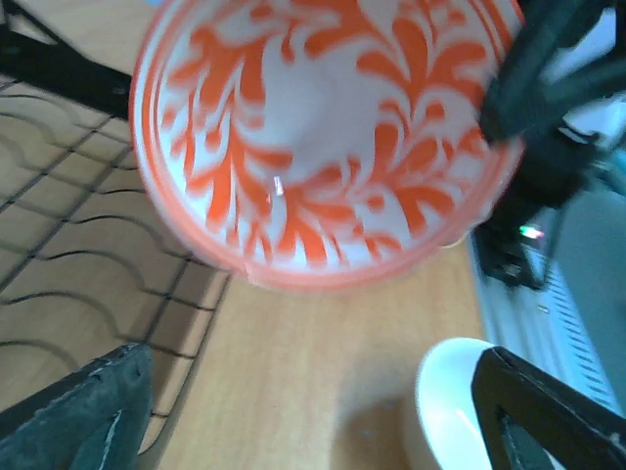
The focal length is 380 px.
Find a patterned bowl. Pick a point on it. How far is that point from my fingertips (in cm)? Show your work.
Where the fingertips would meet: pixel (312, 367), depth ≈ 9.5 cm
Patterned bowl: pixel (314, 154), depth ≈ 14.9 cm
Forward = object depth - fingertip depth = 14.9 - 9.5 = 5.4 cm
Right of the fingertips ≈ 0.1 cm
Down from the fingertips ≈ -6.4 cm
Distance = √(forward² + right² + down²) = √(5.4² + 0.1² + (-6.4)²) = 8.4 cm
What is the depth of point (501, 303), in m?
0.40
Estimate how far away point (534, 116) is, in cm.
9.9
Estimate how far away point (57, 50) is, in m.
0.34
